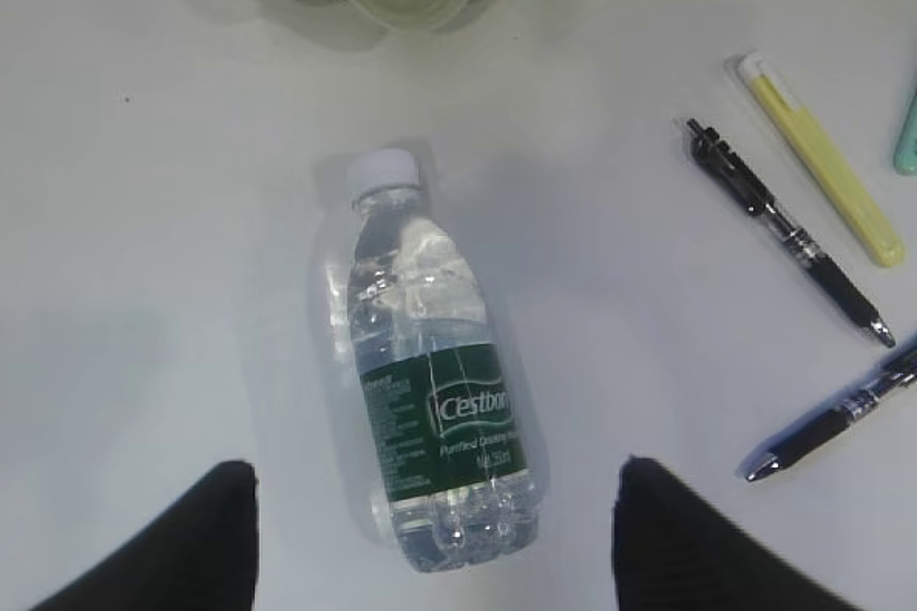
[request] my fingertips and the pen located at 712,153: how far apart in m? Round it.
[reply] approx. 0.31 meters
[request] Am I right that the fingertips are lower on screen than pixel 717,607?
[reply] no
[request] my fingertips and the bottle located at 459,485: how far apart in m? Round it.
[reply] approx. 0.17 meters
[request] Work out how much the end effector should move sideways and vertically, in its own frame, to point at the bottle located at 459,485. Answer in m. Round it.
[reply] right 0.01 meters, then down 0.09 meters
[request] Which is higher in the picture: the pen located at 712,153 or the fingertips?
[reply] the pen located at 712,153
